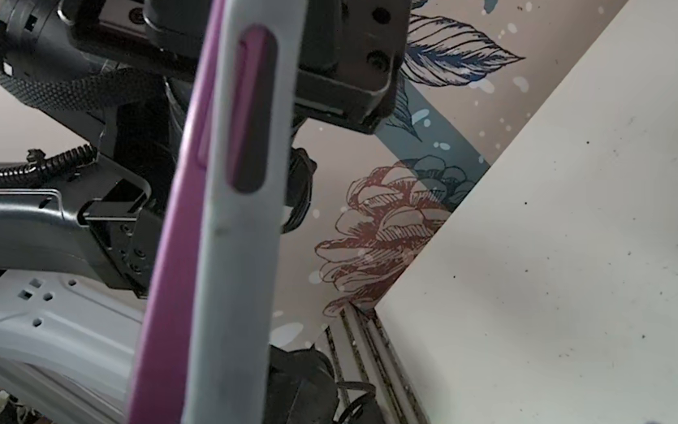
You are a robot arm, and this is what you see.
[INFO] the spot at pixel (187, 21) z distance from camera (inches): 5.8
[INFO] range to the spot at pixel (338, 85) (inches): 6.4
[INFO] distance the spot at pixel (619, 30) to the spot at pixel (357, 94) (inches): 24.6
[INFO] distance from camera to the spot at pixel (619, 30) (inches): 25.3
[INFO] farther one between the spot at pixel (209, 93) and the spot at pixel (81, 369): spot at pixel (81, 369)
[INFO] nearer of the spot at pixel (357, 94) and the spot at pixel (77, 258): spot at pixel (357, 94)
